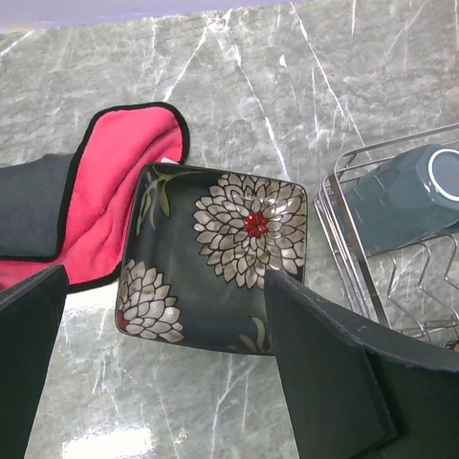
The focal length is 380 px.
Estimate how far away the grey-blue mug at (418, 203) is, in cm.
34.1
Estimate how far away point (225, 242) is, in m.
0.423
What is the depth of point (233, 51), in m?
0.488
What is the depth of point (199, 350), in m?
0.405
